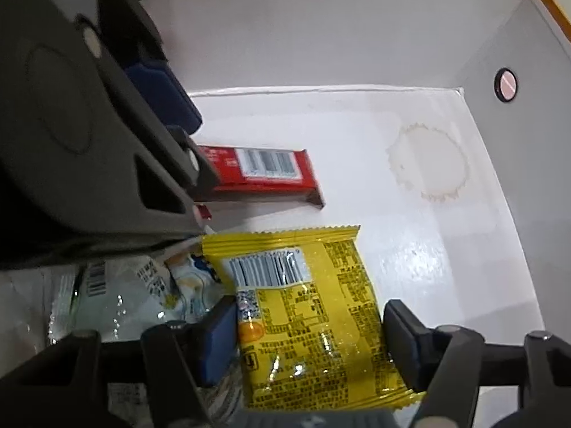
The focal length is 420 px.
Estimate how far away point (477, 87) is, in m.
0.270
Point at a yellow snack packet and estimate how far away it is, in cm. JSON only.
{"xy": [312, 348], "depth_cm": 12.7}
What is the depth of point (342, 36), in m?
0.225
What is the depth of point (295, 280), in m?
0.140
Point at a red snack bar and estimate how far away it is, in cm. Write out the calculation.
Location: (249, 173)
Edges: (260, 200), (262, 149)
Span in pixels = √((262 - 260)² + (200 - 149)²) = 51 px
Real span ≈ 2.5 cm
Distance from the camera = focal length · real span / span in pixels = 420 · 2.5 / 51 = 20.6 cm
